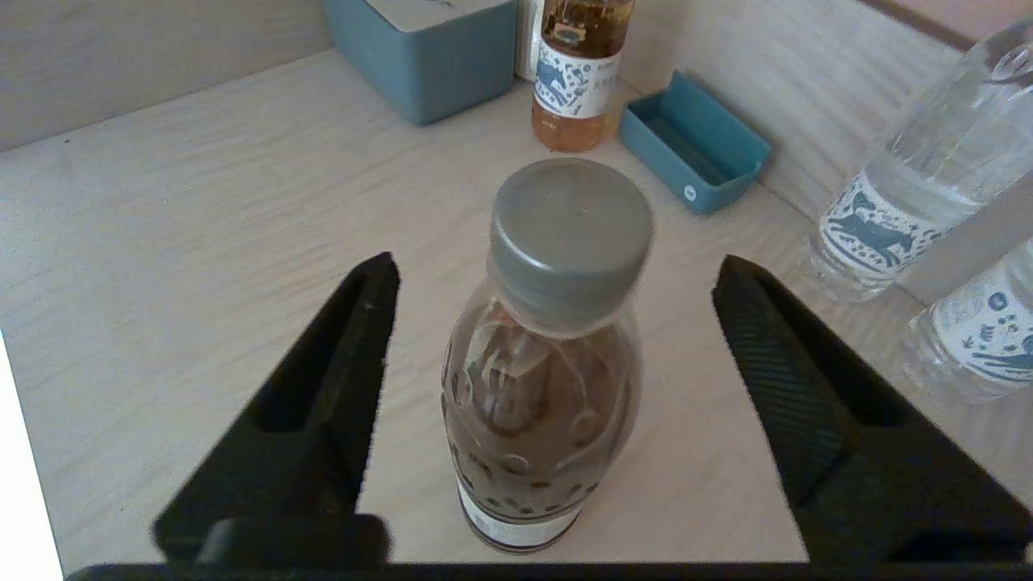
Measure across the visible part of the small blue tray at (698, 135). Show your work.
Real span ≈ 7.6 cm
Edges: (659, 178), (725, 106)
Span in the image = √((725 − 659)² + (178 − 106)²) = 98 px
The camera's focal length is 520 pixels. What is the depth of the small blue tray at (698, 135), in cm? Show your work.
Depth = focal length × real span ÷ span in the image = 520 × 7.6 ÷ 98 = 40.3 cm
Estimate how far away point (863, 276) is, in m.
0.339
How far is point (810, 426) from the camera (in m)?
0.085
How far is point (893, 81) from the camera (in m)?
0.325
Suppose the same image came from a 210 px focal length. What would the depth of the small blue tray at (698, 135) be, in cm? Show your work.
Depth = focal length × real span ÷ span in the image = 210 × 7.6 ÷ 98 = 16.3 cm
